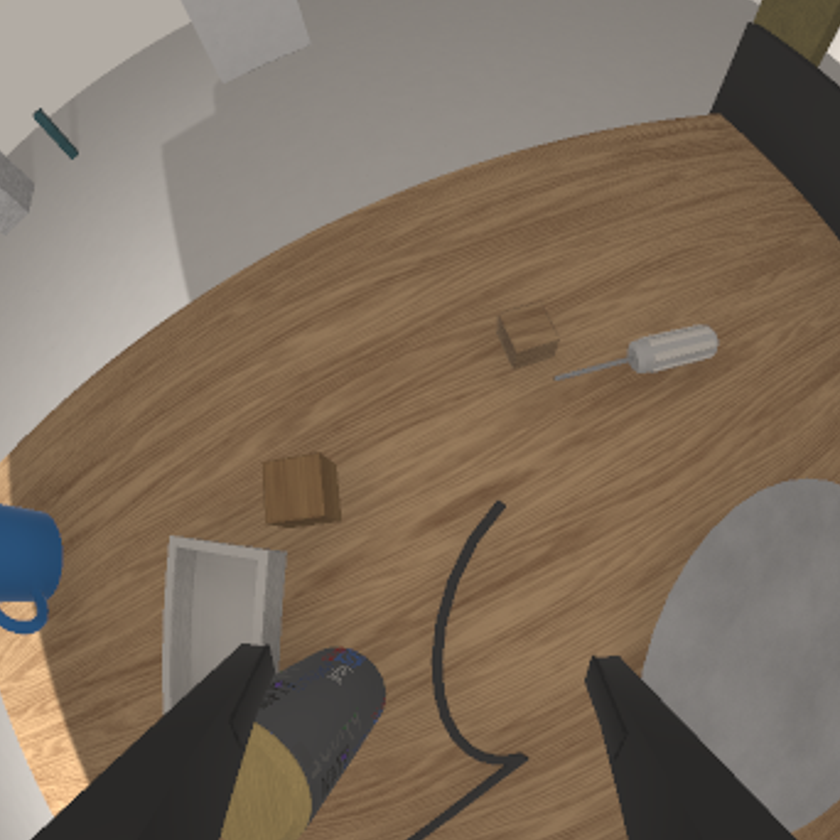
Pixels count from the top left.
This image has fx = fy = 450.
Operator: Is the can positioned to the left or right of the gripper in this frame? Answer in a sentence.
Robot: Relative to the gripper, the can is on the left.
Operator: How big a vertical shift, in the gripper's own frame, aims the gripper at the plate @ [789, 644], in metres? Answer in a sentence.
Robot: The gripper's vertical error to the plate, expressed in its own frame, is 0.089 m down.
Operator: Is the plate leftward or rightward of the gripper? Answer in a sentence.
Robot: To bring the tool in line with the plate, nudge it right.
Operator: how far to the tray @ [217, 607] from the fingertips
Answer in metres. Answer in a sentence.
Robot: The separation between the fingertips and the tray measures 0.198 m.
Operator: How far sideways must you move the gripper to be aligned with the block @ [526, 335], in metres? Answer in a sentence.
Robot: The side offset from the fingertips to the block @ [526, 335] works out to 0.051 m to the right.
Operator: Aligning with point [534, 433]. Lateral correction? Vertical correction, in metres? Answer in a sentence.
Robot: Centering the claw on point [534, 433] means moving it 0.057 m to the right and 0.024 m up.
